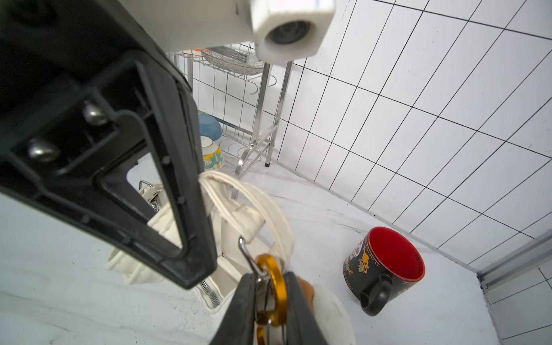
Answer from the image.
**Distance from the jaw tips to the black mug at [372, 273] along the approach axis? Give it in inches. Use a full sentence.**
The approach-axis offset between the TCP and the black mug at [372, 273] is 7.0 in.

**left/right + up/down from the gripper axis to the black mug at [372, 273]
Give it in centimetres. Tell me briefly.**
Go 18.9 cm right and 22.3 cm down.

